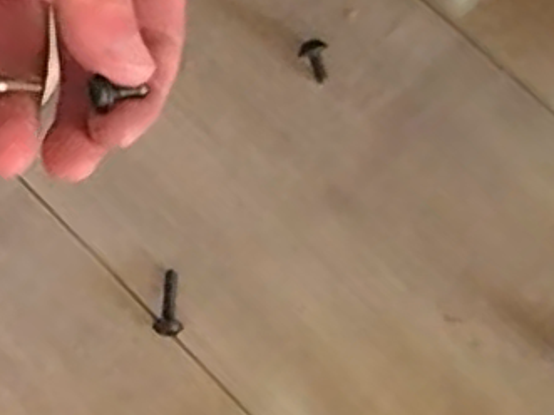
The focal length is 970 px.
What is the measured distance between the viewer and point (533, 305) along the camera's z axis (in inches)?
16.62

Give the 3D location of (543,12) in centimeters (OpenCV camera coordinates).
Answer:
(12.9, -9.4, 47.1)

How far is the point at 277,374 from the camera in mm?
411

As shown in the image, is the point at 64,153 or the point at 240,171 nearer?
the point at 64,153

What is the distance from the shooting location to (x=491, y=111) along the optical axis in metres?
0.46

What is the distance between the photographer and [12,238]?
1.407ft

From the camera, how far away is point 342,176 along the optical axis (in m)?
0.44

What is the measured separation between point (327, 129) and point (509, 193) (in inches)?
3.47

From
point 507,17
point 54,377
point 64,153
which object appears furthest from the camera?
point 507,17

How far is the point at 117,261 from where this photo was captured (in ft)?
1.40

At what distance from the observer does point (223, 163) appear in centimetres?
44.4

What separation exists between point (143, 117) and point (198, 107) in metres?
0.19

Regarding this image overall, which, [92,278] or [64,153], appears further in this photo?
[92,278]

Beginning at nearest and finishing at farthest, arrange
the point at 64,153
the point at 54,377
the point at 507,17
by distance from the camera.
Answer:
the point at 64,153 < the point at 54,377 < the point at 507,17

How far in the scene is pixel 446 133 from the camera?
1.478ft

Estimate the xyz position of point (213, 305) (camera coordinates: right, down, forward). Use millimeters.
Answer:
(-28, 43, 421)

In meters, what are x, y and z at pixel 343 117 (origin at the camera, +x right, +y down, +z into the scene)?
(0.031, -0.042, 0.451)

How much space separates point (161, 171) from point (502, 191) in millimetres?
156

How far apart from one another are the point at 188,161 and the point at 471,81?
0.14m

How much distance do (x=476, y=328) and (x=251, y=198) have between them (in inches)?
4.52

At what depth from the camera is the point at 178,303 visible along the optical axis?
420 mm

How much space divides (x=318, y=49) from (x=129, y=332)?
0.514ft
